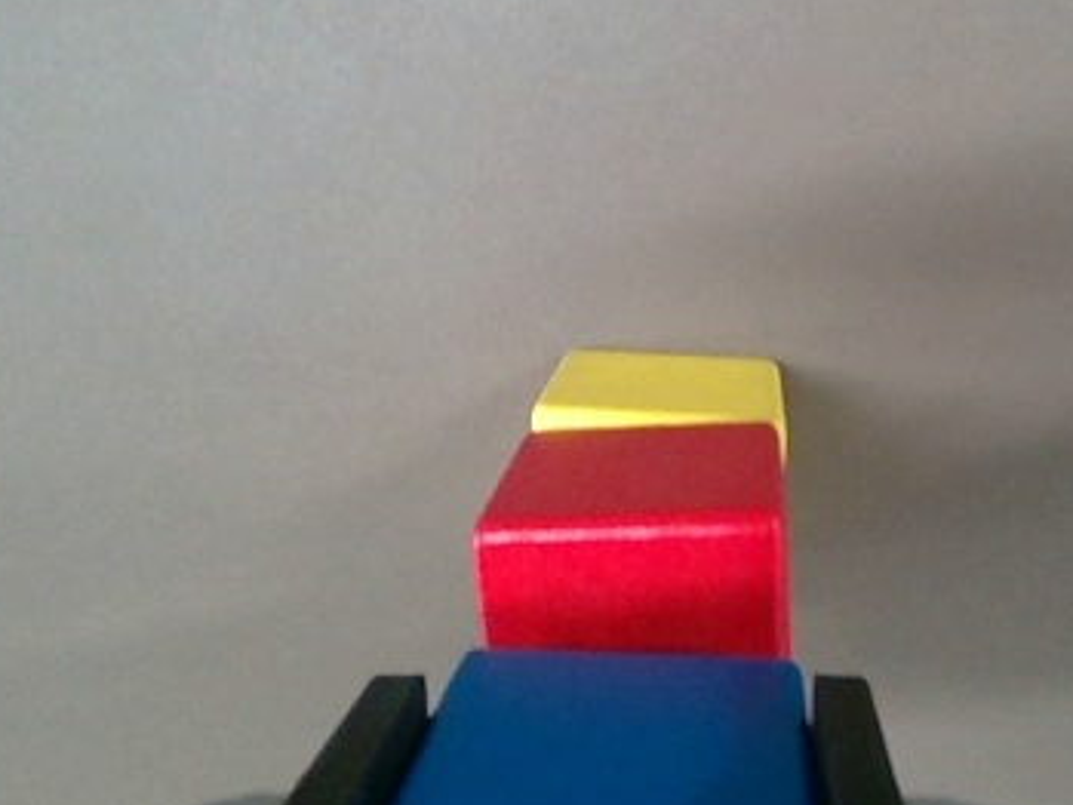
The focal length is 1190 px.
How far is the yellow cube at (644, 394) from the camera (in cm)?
24.6
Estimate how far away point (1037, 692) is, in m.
0.293
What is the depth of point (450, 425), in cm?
28.4
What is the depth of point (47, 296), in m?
0.281
